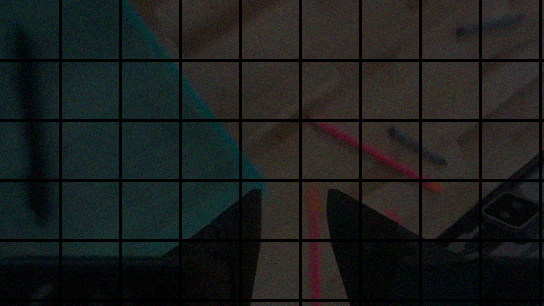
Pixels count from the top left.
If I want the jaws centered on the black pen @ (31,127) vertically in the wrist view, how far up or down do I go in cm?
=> Up by 0.6cm.
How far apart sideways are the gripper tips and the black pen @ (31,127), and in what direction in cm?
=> Left by 19.0cm.
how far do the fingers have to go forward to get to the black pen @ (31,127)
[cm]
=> Roughly 9.9cm.
